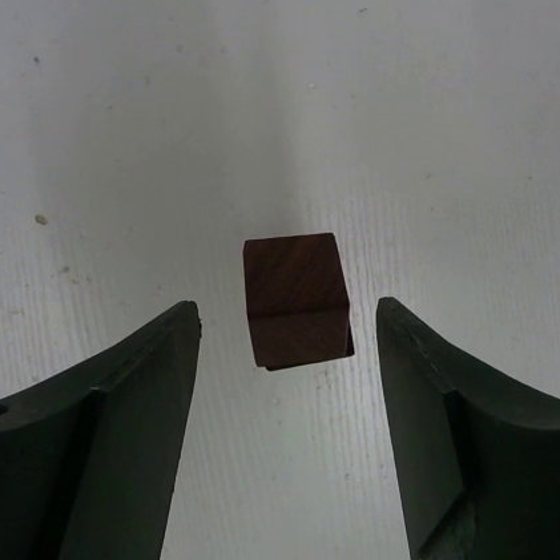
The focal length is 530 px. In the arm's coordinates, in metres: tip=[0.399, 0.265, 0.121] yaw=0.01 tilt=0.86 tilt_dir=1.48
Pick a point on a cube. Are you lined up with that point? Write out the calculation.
Cube: pixel (297, 298)
Spot straight below the gripper: (286, 311)
Error right in the picture ≈ 0.004 m
Error up in the picture ≈ 0.004 m
Picture right, in the arm's axes = (cos(yaw), sin(yaw)) = (cos(0.01), sin(0.01)) = (1.000, 0.010)
Picture up, in the arm's axes = (-sin(yaw), cos(yaw)) = (-0.010, 1.000)
Move = error right * picture right + error up * picture up = 0.004 * (1.000, 0.010) + 0.004 * (-0.010, 1.000) = (0.004, 0.004) m
Target = tip + move = (0.399, 0.265) + (0.004, 0.004) = (0.403, 0.269) m
Distance to move = sqrt(0.004^2 + 0.004^2) = 0.006 m
Lined up (within 0.02 m)? 0.006 < 0.02, so yes
